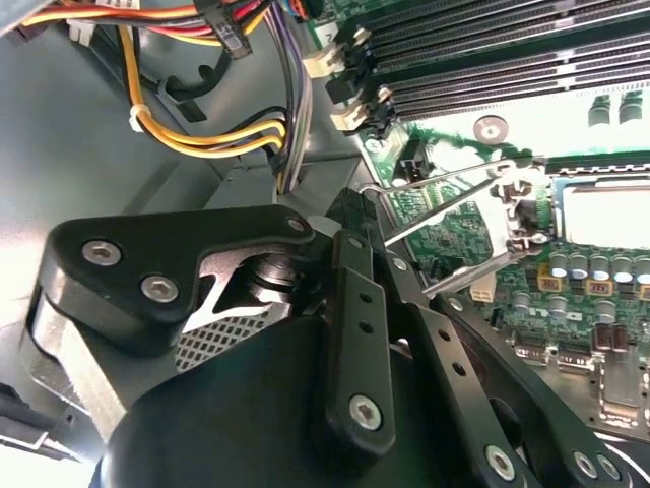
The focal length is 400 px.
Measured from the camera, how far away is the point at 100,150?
180 millimetres

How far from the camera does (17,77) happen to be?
154 mm

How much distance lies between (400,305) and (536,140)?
76mm

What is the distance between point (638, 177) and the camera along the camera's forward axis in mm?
124

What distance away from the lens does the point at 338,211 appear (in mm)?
148

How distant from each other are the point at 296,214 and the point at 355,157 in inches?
2.98

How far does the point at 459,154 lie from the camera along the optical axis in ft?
0.490

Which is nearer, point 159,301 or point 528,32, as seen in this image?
point 159,301

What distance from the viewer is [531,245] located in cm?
17.1

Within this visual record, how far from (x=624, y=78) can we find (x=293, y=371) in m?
0.110

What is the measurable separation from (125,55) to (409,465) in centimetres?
14.1

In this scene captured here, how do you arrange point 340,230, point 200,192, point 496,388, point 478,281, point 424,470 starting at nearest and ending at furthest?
point 424,470
point 496,388
point 340,230
point 478,281
point 200,192

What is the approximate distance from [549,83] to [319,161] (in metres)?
0.106

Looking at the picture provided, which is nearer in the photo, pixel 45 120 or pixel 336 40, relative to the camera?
pixel 336 40

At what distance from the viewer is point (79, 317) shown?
69 millimetres

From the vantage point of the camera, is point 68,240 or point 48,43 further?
point 48,43

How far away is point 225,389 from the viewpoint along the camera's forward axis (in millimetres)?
64

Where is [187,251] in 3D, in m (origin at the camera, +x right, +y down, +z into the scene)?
(-0.029, 0.002, 0.085)

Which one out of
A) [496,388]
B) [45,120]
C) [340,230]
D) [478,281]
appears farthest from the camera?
[478,281]

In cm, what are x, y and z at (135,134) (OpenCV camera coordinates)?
(-9.2, -5.2, 19.5)

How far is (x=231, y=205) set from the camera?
0.203 meters

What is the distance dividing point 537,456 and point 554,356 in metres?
0.178

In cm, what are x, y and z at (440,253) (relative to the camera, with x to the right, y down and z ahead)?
(5.9, 0.6, 20.3)
